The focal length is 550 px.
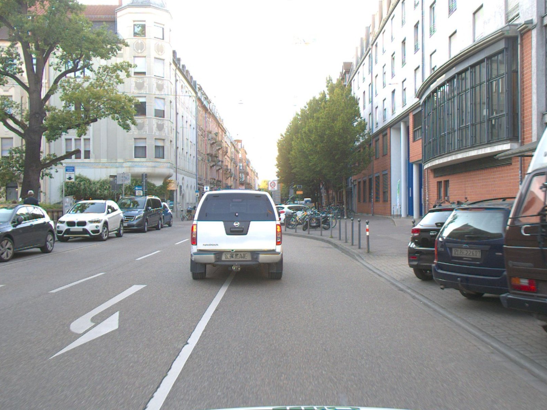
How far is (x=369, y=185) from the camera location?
55.0 meters

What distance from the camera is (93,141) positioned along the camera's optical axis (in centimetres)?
5167

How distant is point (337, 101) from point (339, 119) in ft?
8.50

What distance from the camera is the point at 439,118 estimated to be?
2733 centimetres

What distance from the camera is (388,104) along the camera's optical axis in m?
44.8

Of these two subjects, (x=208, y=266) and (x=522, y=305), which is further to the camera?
(x=208, y=266)

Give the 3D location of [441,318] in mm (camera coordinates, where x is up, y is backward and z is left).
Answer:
(-1478, -7492, -2290)

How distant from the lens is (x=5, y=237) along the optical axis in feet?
48.0

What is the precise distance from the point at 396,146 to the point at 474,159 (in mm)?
18977

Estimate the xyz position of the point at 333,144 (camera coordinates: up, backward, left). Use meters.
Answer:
(4.61, -44.16, -4.83)

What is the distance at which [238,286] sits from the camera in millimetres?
10328

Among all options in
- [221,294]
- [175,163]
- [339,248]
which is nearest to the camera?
[221,294]

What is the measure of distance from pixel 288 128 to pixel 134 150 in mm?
25172

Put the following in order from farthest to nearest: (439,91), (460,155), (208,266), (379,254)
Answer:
(439,91) → (460,155) → (379,254) → (208,266)

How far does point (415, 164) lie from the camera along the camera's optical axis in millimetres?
37322

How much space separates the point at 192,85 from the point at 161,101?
22441 millimetres

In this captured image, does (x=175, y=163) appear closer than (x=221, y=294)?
No

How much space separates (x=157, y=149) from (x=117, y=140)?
376 centimetres

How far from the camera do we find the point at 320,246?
2108 cm

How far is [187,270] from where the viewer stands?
13.1 meters

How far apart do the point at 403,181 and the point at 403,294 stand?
106 ft

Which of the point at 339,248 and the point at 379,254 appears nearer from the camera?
the point at 379,254

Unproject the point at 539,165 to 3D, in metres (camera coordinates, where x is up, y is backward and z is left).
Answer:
(0.41, -5.87, -2.87)
